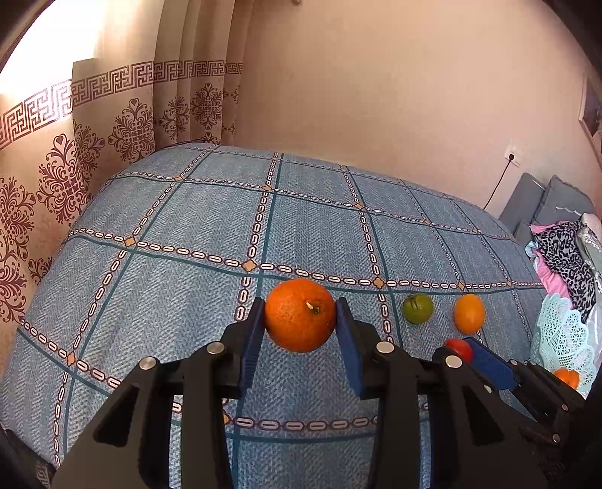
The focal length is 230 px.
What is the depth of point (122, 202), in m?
0.223
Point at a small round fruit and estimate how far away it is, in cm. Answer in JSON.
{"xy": [300, 308], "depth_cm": 10.5}
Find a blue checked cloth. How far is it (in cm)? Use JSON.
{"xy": [197, 230], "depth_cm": 21.7}
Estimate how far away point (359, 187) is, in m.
0.365
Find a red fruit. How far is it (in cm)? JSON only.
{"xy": [461, 347], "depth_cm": 11.9}
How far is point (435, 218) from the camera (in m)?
0.352
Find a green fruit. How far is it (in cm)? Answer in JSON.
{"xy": [417, 308], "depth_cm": 18.1}
